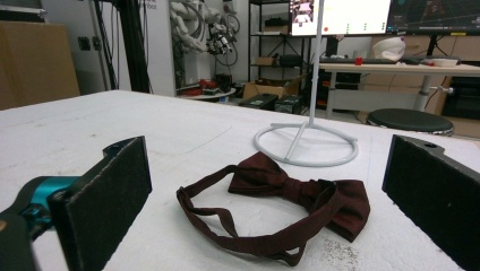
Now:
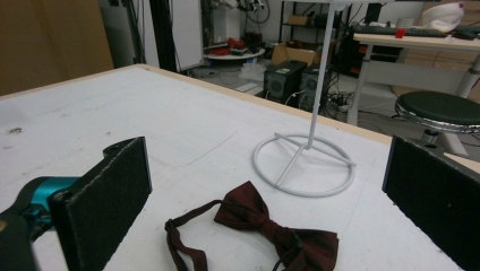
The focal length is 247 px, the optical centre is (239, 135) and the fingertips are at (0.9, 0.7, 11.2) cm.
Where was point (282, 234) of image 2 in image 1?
[308, 186]
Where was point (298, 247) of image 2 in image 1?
[332, 186]
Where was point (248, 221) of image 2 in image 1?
[268, 183]
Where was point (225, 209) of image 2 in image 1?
[240, 176]
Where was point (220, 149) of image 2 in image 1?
[218, 140]
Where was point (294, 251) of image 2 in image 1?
[328, 191]
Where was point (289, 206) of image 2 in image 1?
[303, 174]
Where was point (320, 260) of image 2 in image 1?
[354, 204]
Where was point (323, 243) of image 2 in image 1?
[351, 192]
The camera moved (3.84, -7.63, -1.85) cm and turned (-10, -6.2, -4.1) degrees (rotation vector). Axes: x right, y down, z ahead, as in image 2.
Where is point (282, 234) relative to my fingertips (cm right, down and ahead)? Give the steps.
Same point in image 1: (308, 186)
Lens distortion: small
Without the rotation = (308, 186) rotated by (10, 6.2, 4.1) degrees = (334, 149)
Shift in y = 149 - 234 = -85 px
Pixels from centre = 149 - 135 = 14 px
Depth = (focal length * move down - pixels from centre * move ahead) / shift = (247 * (-7.63) - 14 * (-1.85)) / (-85) = (-1884.61 - (-25.9)) / (-85) = -1858.71 / (-85) = 21.9 cm
Right of the camera = (x - centre x) * depth / focal length = (282 - 239) * 21.9 / 247 = 3.8 cm
Down from the camera = (y - centre y) * depth / focal length = (234 - 135) * 21.9 / 247 = 8.8 cm
From the fingertips = (right, down, depth) - fingertips = (3.8, 8.8, 21.9) - (0.9, 0.7, 11.2) = (2.9, 8.1, 10.7) cm
Would the fingertips close on that exact spot? no
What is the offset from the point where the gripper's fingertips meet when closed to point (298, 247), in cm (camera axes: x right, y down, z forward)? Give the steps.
Same point in image 1: (332, 186)
Lens distortion: small
Without the rotation = (332, 186) rotated by (10, 6.2, 4.1) degrees = (359, 151)
Shift in y = 151 - 247 = -96 px
Pixels from centre = 151 - 135 = 16 px
Depth = (focal length * move down - pixels from centre * move ahead) / shift = (247 * (-7.63) - 16 * (-1.85)) / (-96) = (-1884.61 - (-29.6)) / (-96) = -1855.01 / (-96) = 19.3 cm
Right of the camera = (x - centre x) * depth / focal length = (298 - 239) * 19.3 / 247 = 4.6 cm
Down from the camera = (y - centre y) * depth / focal length = (247 - 135) * 19.3 / 247 = 8.8 cm
From the fingertips = (right, down, depth) - fingertips = (4.6, 8.8, 19.3) - (0.9, 0.7, 11.2) = (3.7, 8.1, 8.1) cm
Would the fingertips close on that exact spot? no
